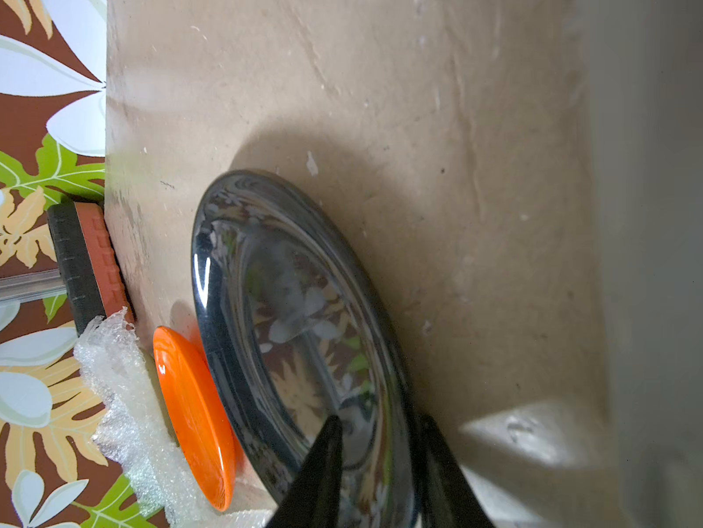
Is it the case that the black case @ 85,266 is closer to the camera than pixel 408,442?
No

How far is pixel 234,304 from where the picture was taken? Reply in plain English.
0.155 meters or so.

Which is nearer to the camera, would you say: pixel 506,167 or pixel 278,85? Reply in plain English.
Pixel 506,167 is closest.

